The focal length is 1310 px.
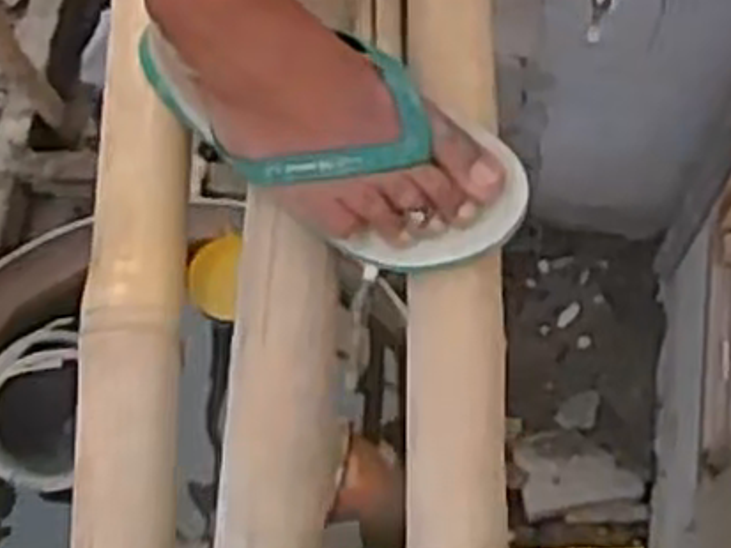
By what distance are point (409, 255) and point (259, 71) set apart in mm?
146

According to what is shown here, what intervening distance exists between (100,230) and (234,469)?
6.87 inches

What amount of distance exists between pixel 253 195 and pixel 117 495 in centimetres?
20.1

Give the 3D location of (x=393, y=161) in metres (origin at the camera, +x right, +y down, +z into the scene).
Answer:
(0.017, -0.068, 0.787)

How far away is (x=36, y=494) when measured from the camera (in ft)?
8.716

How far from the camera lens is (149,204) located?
83.6cm

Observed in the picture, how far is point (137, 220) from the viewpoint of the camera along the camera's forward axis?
828mm

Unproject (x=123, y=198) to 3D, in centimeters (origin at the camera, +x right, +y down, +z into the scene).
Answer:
(-15.4, -4.8, 83.4)

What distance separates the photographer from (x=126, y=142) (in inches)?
33.50

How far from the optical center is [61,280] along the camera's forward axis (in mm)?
2837

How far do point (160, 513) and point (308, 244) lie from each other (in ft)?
0.602

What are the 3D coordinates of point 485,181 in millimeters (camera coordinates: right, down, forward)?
(74, -57, 803)

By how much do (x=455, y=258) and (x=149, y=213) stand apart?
0.196m

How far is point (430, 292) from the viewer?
83.0cm

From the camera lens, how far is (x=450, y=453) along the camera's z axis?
0.795 metres

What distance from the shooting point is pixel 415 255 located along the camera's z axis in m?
0.812

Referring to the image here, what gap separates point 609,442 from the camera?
2830mm

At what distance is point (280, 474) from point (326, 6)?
31.5cm
